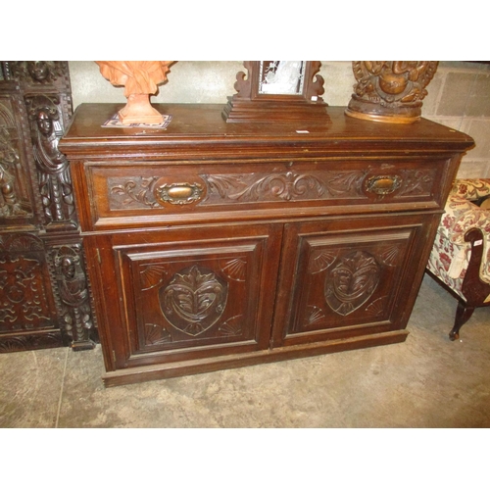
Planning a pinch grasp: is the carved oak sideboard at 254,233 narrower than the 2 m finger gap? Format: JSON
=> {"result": true}
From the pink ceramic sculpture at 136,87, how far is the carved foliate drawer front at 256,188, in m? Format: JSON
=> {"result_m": 0.54}
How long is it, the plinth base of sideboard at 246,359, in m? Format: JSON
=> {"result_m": 1.31}
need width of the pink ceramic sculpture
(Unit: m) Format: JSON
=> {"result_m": 0.23}
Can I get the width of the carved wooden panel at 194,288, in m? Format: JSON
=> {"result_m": 0.59}
